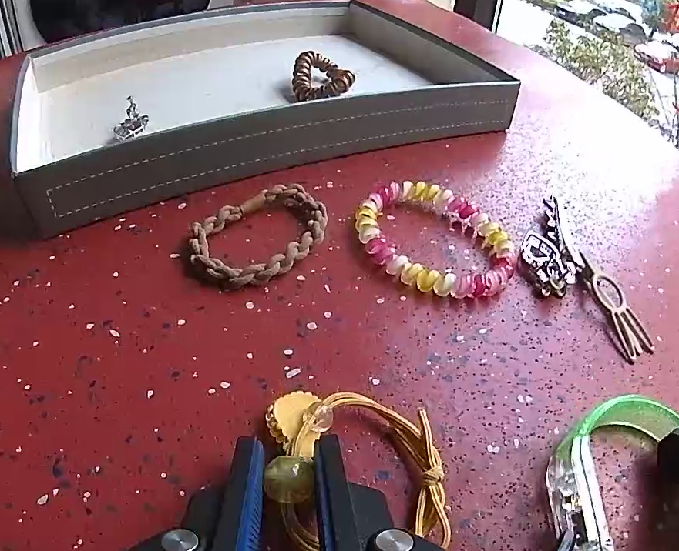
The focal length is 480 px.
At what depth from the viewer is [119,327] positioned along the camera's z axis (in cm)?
15.5

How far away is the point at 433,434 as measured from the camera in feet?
0.459

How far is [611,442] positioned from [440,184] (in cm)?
14.8

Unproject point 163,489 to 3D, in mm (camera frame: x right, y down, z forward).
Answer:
(-49, 60, 117)

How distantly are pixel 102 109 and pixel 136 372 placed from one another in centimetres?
21.1

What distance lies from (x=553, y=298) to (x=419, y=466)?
0.331ft

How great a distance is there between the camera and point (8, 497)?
4.16 inches

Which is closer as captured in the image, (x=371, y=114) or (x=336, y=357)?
(x=336, y=357)

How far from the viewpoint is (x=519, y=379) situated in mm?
157

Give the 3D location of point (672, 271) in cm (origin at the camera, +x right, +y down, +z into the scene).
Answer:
(18.5, -0.8, 21.7)

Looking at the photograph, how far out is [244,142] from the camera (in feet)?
0.680

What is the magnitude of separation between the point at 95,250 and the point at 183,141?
59mm

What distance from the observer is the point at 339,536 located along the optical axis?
0.247ft

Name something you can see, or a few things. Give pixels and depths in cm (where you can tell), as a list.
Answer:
- silver clip [547, 256]: 19.9 cm
- pink-and-yellow coil bracelet [431, 248]
- yellow cord bracelet [408, 456]
- grey jewelry tray [270, 148]: 21.7 cm
- braided tan bracelet [258, 248]
- brown coil tie [321, 75]

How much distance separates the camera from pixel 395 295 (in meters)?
0.179

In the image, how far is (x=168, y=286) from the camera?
0.171 metres

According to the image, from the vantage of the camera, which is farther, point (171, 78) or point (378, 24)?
point (378, 24)

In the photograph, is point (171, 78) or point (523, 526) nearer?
point (523, 526)
